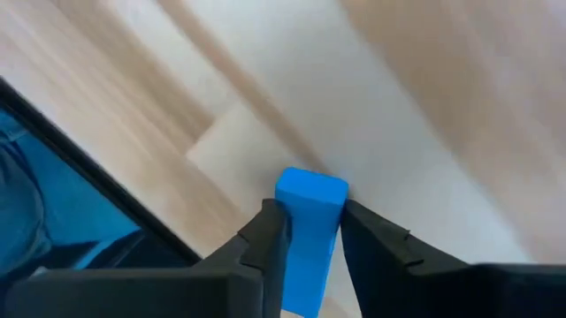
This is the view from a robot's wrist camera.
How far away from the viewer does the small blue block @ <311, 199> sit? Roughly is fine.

around 90 mm

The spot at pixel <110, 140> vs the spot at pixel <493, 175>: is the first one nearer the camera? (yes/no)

no

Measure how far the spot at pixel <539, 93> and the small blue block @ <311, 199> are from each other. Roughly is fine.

around 62 mm

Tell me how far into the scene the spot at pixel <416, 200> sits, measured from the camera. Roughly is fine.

around 84 mm

